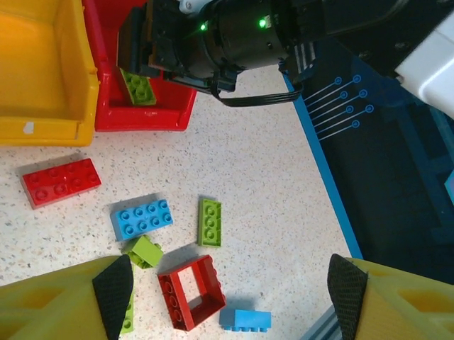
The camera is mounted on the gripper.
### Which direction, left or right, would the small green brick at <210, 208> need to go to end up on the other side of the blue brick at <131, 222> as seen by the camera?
Left

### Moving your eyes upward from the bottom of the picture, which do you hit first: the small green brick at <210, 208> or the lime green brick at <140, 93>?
The small green brick

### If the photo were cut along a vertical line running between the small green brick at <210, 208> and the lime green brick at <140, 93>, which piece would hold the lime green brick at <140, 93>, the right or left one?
Left

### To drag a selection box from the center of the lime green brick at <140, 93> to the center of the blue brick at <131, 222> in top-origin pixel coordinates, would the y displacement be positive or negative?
Positive

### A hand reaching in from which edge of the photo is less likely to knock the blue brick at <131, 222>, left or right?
Right

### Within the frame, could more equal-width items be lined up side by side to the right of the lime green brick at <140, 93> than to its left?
Yes

